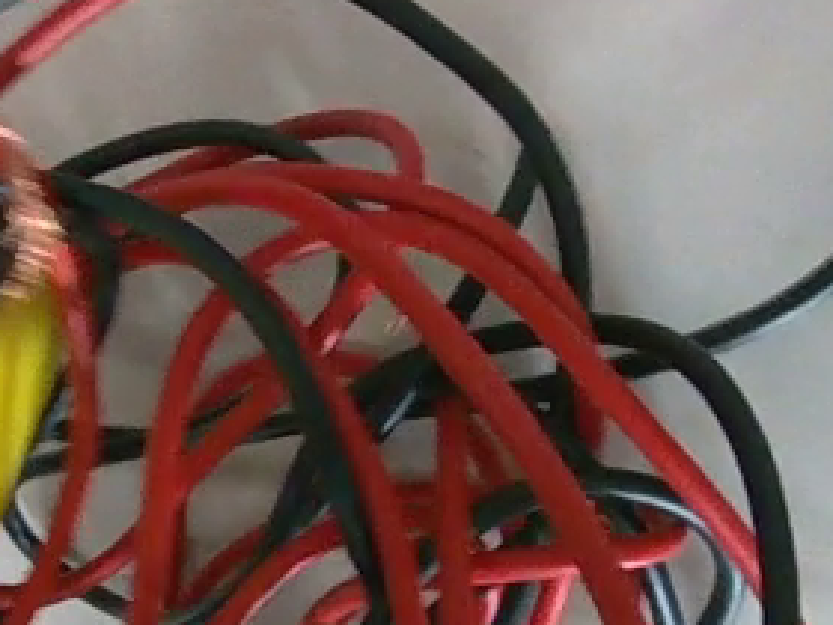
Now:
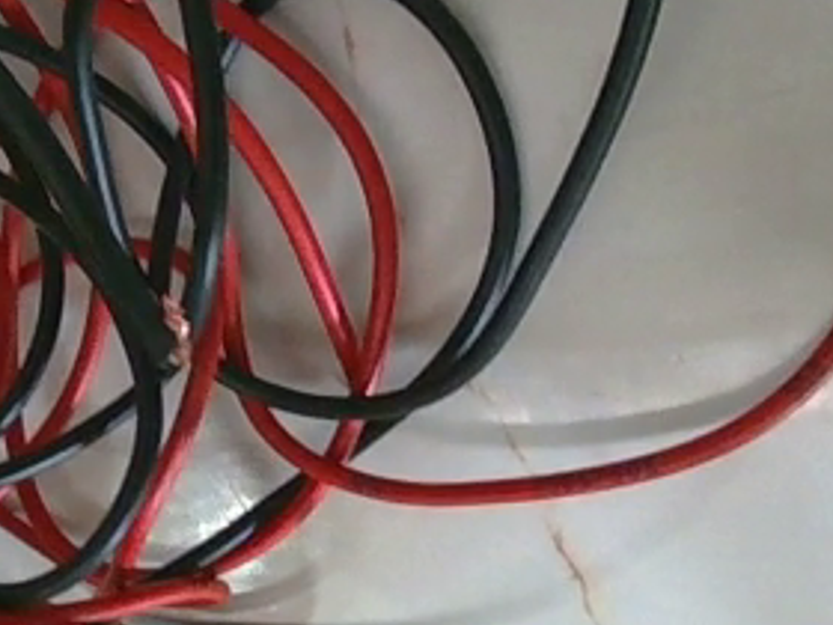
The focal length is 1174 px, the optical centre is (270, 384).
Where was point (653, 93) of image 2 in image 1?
out of view
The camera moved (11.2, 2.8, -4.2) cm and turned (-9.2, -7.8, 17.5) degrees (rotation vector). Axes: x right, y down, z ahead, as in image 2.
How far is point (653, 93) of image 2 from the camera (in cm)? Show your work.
Same point in image 1: out of view, so can't triangulate
Depth ≈ 12.8 cm
